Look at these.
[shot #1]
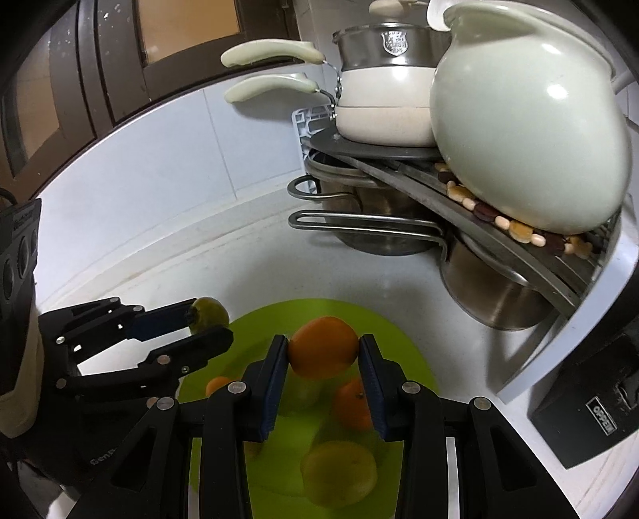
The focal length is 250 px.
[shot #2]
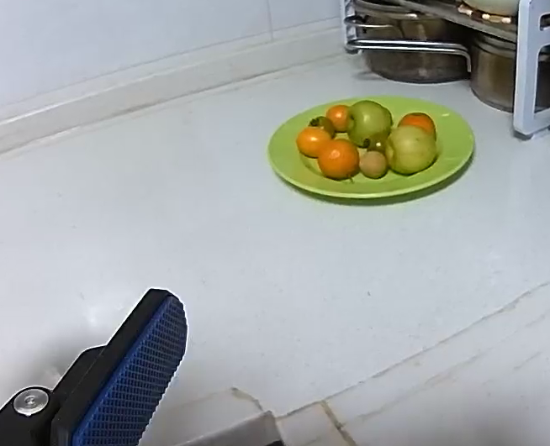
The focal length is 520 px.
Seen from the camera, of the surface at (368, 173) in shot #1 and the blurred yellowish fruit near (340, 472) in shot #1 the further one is the surface at (368, 173) in shot #1.
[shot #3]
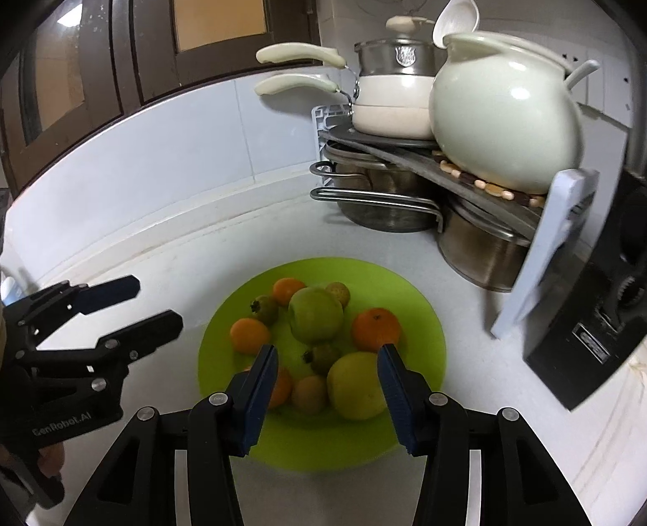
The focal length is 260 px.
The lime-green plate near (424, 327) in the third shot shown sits 0.212 meters from the camera.
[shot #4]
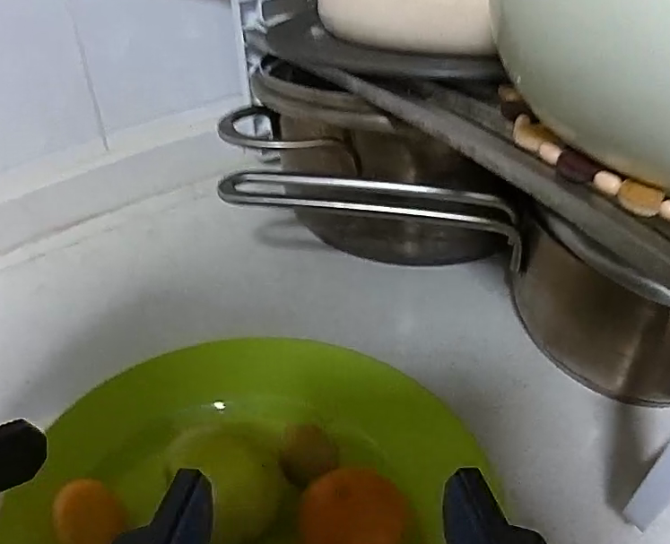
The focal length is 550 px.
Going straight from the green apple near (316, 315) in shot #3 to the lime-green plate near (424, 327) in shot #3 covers 0.098 meters.
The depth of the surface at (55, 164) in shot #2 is 0.658 meters.
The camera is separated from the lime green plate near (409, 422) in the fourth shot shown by 0.238 meters.
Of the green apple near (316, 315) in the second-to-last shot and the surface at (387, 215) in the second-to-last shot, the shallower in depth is the green apple near (316, 315) in the second-to-last shot.
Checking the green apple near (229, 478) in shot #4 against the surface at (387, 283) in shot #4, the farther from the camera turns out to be the surface at (387, 283) in shot #4.
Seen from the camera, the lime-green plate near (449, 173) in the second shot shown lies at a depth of 0.472 meters.
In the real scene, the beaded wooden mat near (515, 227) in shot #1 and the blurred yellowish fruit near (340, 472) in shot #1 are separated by 0.173 meters, point to point.
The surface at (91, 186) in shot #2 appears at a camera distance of 0.592 meters.
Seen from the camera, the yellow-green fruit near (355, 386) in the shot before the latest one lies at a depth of 0.149 meters.
